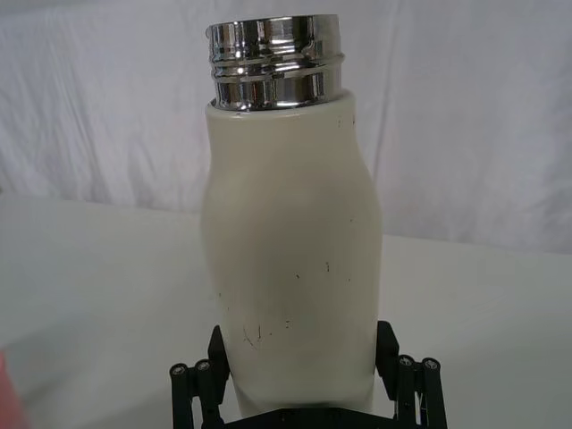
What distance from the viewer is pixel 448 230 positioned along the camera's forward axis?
1.521 feet

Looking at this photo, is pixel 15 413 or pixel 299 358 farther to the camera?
pixel 15 413

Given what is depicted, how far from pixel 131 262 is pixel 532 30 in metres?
0.506

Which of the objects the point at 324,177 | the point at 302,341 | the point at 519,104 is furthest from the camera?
the point at 519,104

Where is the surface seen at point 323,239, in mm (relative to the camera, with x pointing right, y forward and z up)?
(11, 112, -6)

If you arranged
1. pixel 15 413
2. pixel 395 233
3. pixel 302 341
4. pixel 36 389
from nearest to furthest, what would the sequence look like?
pixel 302 341
pixel 15 413
pixel 36 389
pixel 395 233

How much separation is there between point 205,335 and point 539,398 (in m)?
0.251

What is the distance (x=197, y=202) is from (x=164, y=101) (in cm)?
17.1

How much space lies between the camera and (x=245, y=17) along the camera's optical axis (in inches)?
17.41

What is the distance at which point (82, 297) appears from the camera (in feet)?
1.232

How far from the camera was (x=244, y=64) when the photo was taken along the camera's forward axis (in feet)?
0.321

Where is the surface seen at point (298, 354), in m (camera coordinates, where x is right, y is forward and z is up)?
(0.003, 0.131, -0.050)

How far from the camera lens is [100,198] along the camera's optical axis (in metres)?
0.694

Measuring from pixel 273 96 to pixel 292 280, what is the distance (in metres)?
0.058

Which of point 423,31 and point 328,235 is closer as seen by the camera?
point 328,235

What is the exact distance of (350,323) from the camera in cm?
13.1

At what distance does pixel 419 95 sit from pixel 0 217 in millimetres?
697

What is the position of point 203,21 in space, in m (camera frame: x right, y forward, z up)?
(-0.115, 0.467, 0.265)

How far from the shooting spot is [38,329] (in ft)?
1.094

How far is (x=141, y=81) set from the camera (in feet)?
1.781

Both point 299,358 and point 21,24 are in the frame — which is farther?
point 21,24

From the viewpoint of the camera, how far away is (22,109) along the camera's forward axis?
663 mm

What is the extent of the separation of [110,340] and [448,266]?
337 mm
